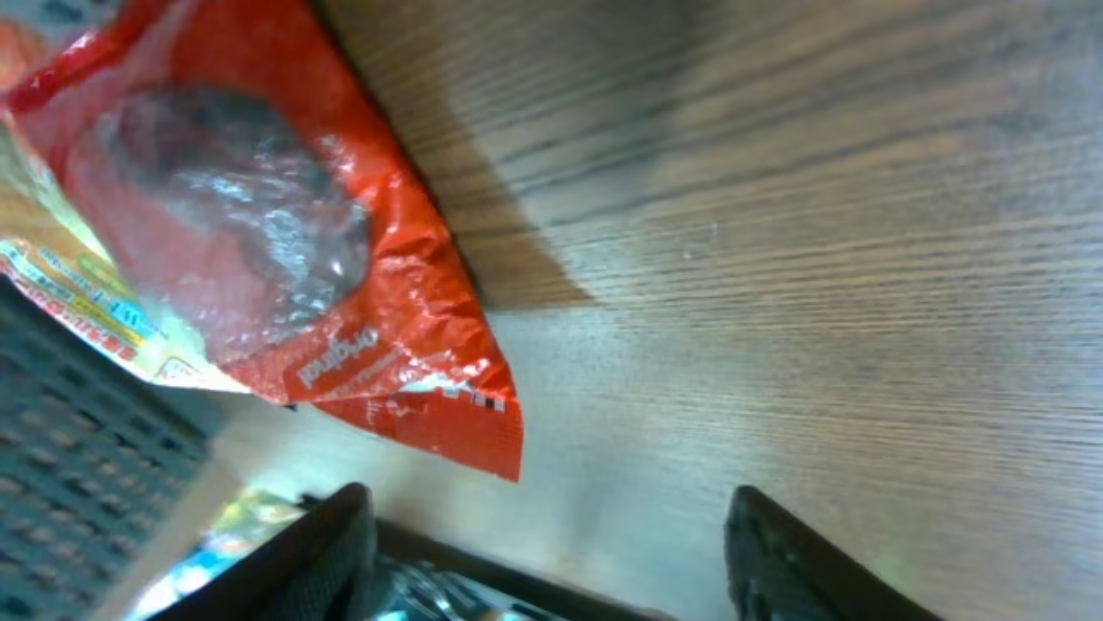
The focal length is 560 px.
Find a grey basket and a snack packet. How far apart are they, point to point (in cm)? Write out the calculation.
Grey basket: pixel (100, 451), depth ≈ 51.0 cm
Snack packet: pixel (200, 123), depth ≈ 13.0 cm
Offset in the image plane ≈ 37.3 cm
Depth offset = 51.0 - 13.0 = 38.0 cm
Distance = √(offset in the image plane² + depth offset²) = √(37.3² + 38.0²) = 53.2 cm
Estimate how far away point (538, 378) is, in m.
0.21
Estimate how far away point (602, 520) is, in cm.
27.8
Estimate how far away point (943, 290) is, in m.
0.11
